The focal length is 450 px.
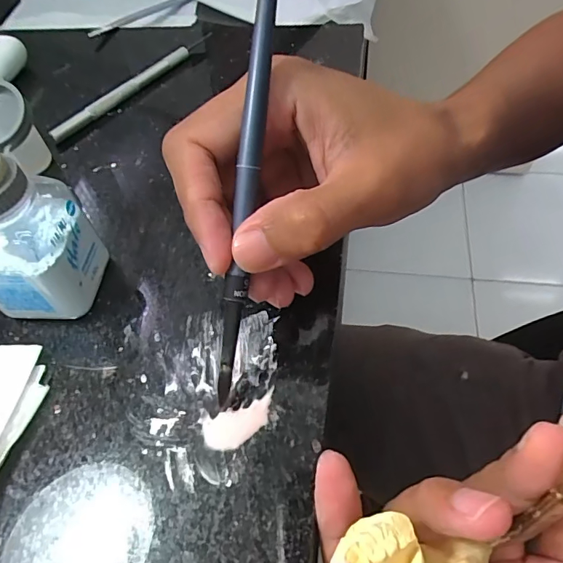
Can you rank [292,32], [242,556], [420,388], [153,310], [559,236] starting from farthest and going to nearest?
1. [559,236]
2. [420,388]
3. [292,32]
4. [153,310]
5. [242,556]

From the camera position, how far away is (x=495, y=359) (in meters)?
0.441

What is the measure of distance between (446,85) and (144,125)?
1.078m

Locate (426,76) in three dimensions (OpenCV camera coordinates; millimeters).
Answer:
(354, -501, 1087)

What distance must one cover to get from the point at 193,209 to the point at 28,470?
0.111m

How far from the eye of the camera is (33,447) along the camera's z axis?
0.164m

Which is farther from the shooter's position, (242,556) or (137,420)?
(137,420)

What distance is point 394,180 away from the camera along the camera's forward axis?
0.150 meters

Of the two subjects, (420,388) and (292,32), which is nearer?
(292,32)

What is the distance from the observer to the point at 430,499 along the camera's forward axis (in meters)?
0.131

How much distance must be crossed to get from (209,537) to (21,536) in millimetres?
63

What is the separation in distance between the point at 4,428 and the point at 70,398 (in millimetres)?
23

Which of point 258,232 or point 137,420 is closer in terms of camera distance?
point 258,232

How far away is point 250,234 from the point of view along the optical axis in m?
0.145

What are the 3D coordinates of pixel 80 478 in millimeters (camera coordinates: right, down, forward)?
(-71, 69, 157)

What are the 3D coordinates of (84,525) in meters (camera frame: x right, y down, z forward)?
(-0.066, 0.081, 0.148)

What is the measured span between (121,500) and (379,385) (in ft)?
1.056

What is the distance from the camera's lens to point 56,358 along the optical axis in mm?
186

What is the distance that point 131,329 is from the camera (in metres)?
0.191

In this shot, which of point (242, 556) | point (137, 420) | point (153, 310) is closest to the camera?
point (242, 556)

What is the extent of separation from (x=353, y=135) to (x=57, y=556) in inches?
6.74

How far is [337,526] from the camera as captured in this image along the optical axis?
0.142 meters

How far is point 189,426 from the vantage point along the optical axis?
0.539 feet
